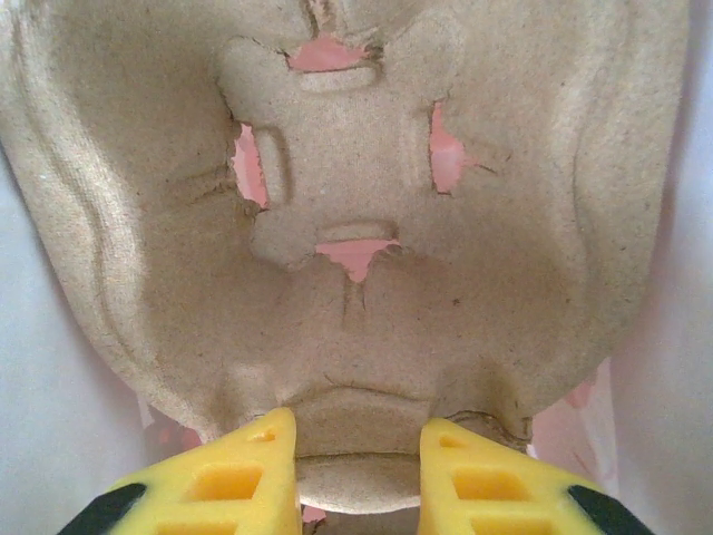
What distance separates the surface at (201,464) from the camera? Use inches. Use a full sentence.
In this image, the depth of the surface at (201,464) is roughly 2.8 in.

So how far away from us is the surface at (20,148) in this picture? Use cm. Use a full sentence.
From the lens, the surface at (20,148) is about 6.9 cm away.

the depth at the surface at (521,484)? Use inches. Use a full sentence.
Along the camera's viewing axis, the surface at (521,484) is 2.6 in out.

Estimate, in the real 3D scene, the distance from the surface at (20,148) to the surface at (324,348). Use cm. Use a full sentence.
Measured point to point, the surface at (20,148) and the surface at (324,348) are 6.4 cm apart.

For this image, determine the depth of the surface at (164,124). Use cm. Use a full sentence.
Along the camera's viewing axis, the surface at (164,124) is 8.4 cm out.

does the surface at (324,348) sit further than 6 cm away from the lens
yes

